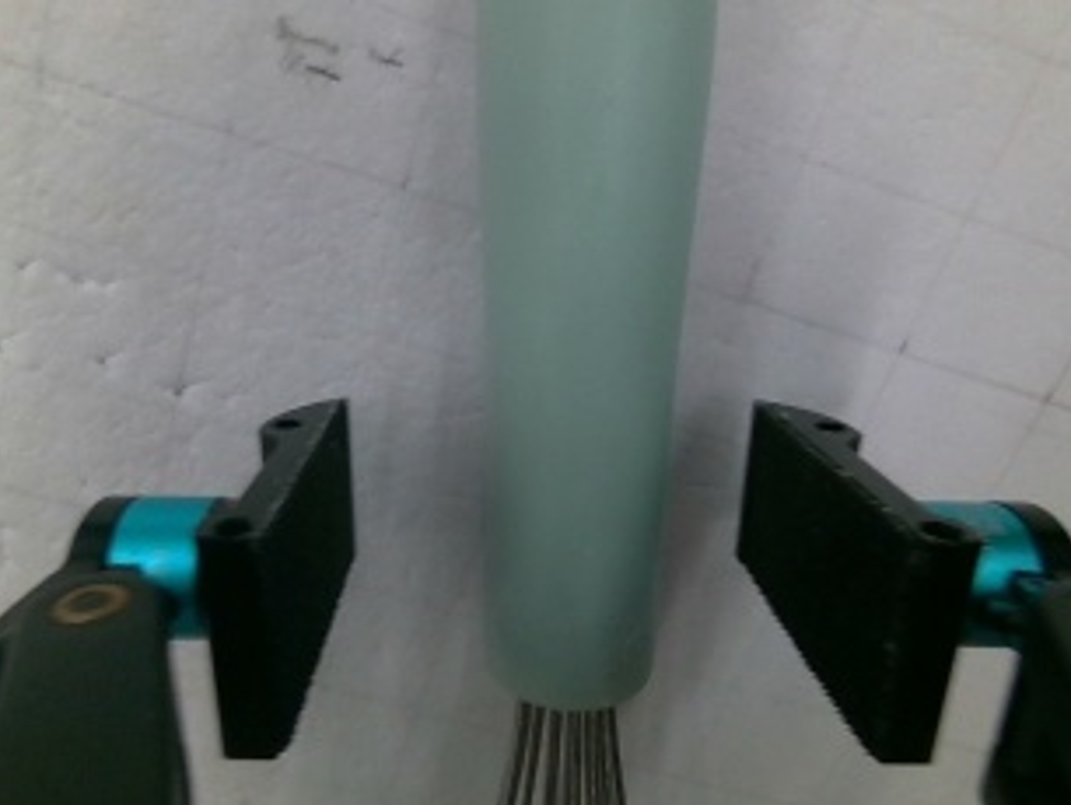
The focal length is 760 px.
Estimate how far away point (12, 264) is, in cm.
10.1
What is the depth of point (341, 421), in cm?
10.4
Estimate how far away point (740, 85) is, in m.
0.10
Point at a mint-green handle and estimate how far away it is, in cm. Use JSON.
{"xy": [596, 64], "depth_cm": 7.3}
